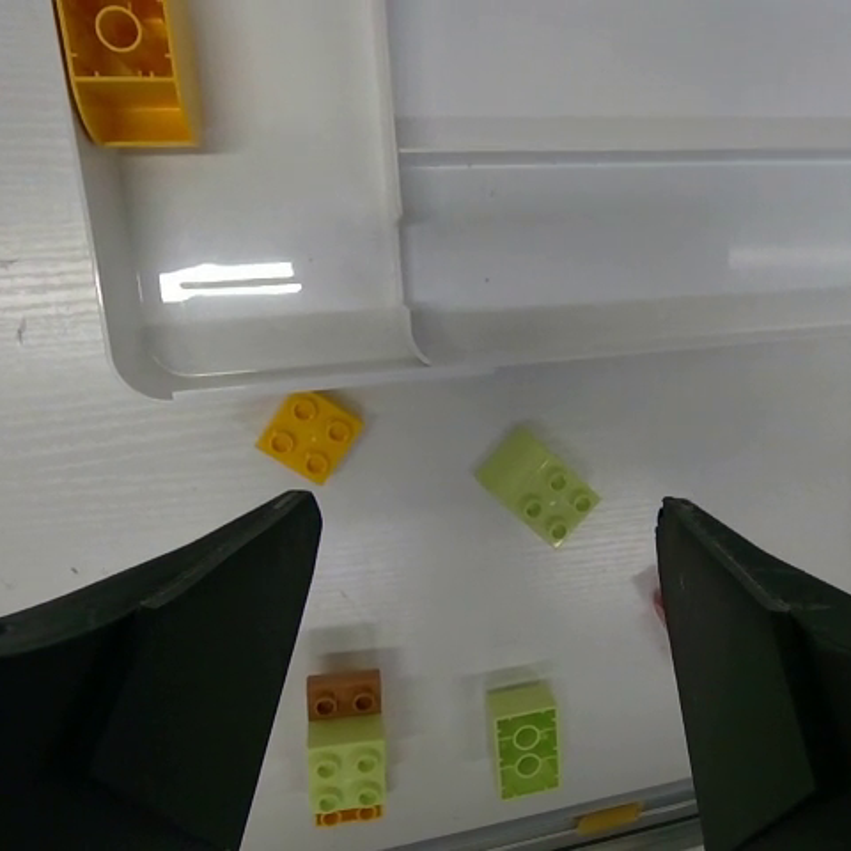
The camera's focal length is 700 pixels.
right or left: where does the small translucent yellow-orange studded brick at column 312, row 433 have to go to get to the light green lego brick at column 525, row 474? Right.
Hey, can you tell me if the small translucent yellow-orange studded brick at column 312, row 433 is wider than 18 mm? Answer yes or no. Yes.
Please say whether the light green lego brick at column 525, row 474 is narrow enough for gripper fingers that open to 21 mm. Answer yes or no. No.
